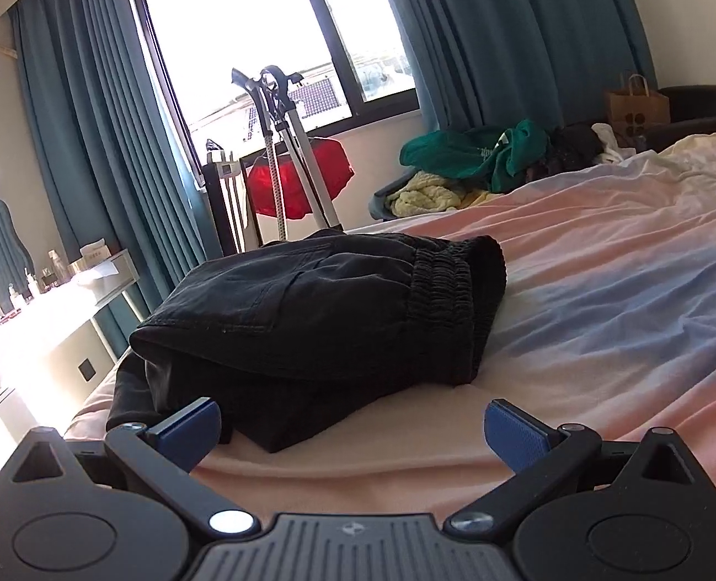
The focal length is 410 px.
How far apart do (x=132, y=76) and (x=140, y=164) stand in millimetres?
454

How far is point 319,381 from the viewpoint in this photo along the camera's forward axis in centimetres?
32.0

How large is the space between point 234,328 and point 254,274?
0.10 metres

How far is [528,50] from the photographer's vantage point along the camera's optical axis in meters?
1.55

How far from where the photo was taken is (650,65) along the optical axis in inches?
60.80

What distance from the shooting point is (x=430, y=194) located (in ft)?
5.03

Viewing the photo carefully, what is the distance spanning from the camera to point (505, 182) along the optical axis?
1.41 meters

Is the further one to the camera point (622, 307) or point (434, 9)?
point (434, 9)

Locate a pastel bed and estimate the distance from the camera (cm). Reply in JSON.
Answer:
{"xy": [597, 262], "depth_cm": 42.0}

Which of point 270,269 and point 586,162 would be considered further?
point 586,162

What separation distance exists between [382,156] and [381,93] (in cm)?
32.3

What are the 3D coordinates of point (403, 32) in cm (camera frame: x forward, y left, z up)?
(153.8, -20.1, 112.9)

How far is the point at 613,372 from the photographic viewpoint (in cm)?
25.1

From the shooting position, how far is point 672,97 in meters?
1.37

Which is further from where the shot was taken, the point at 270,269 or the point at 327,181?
the point at 327,181

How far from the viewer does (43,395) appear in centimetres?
104.5

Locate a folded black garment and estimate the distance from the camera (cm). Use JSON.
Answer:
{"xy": [316, 317], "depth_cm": 30.8}

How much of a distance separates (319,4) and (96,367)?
7.098 feet

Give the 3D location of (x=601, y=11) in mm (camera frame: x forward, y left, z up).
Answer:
(1465, -1250, 1448)
